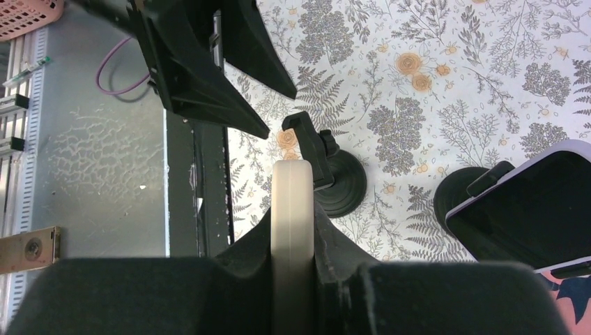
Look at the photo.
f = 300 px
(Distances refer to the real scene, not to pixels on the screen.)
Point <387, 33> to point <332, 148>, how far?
They're about 334 mm apart.

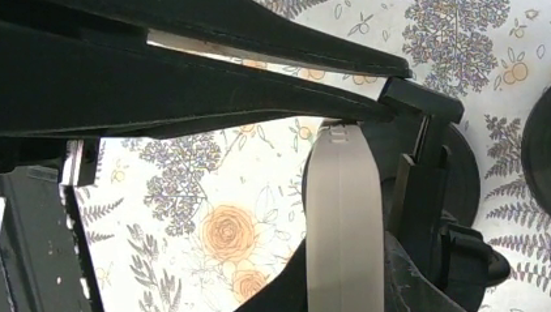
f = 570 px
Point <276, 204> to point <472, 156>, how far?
They're about 135 mm apart.

